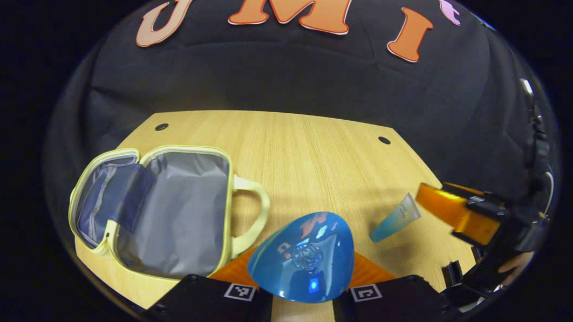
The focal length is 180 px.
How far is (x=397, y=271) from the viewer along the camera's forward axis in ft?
0.66

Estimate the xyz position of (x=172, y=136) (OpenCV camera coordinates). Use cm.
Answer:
(-37.7, -9.6, 47.5)

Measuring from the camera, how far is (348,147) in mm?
493

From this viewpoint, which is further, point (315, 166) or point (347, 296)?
point (315, 166)

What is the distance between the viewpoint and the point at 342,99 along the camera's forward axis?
0.58 metres

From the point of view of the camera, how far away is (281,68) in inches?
19.53

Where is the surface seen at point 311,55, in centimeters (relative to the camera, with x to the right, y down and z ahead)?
(6.8, -38.4, 45.4)

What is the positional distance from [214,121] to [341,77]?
47.9 cm

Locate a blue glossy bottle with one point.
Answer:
[303, 257]

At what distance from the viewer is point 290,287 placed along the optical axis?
2.74 inches

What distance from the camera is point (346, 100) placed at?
1.920 ft

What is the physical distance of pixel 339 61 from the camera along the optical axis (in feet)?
1.51

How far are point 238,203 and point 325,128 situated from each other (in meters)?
0.41

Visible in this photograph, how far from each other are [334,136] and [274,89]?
28.1 cm

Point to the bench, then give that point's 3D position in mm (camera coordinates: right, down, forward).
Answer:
(308, 155), at (57, -18, 449)

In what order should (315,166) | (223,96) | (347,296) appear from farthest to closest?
1. (223,96)
2. (315,166)
3. (347,296)

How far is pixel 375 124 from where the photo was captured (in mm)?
649

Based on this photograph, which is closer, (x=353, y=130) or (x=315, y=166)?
(x=315, y=166)

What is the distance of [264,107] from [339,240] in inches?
24.18
